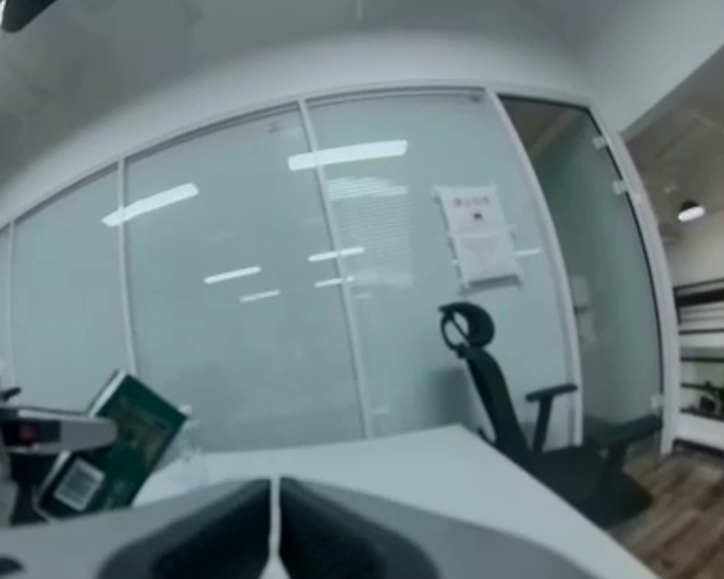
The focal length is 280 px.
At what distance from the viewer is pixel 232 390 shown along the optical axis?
108.4 cm

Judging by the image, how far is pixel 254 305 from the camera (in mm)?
1177

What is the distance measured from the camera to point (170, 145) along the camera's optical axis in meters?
1.309

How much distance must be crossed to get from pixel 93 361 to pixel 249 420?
950mm

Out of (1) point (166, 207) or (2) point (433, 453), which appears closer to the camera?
(2) point (433, 453)

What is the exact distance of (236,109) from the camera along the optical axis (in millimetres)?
1367

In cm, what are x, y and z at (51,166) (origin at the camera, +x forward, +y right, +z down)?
(121.6, -210.6, -106.4)

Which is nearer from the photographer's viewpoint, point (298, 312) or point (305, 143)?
point (298, 312)

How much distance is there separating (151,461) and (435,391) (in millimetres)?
1181

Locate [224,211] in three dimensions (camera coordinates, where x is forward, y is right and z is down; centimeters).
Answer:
(125.3, -63.8, -40.2)

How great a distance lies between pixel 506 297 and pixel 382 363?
66.4 centimetres

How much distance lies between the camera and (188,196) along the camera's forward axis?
4.104 ft

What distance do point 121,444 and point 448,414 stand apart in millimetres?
1261

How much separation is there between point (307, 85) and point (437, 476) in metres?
1.876

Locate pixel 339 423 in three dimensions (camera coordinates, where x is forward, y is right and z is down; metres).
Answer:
(1.118, -0.075, 0.568)

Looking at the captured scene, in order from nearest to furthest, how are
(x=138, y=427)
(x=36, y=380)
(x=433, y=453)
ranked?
1. (x=138, y=427)
2. (x=433, y=453)
3. (x=36, y=380)

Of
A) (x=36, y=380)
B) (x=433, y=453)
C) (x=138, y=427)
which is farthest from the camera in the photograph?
(x=36, y=380)

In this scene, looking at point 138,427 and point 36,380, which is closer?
point 138,427

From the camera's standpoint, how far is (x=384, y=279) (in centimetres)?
127.6

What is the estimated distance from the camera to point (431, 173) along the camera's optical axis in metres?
1.420

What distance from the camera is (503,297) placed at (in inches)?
52.62

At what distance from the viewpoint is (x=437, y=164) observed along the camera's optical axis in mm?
1437

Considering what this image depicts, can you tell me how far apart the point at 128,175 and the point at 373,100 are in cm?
143.5
